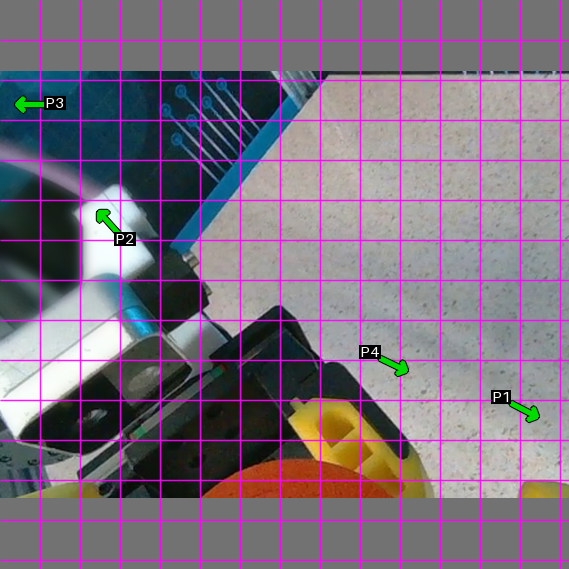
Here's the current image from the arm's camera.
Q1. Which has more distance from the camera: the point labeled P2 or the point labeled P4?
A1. the point labeled P4

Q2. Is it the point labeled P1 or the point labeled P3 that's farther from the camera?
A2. the point labeled P3

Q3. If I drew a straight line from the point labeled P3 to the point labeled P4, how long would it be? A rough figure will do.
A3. 23 inches

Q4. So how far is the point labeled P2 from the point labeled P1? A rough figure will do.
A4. 13 inches

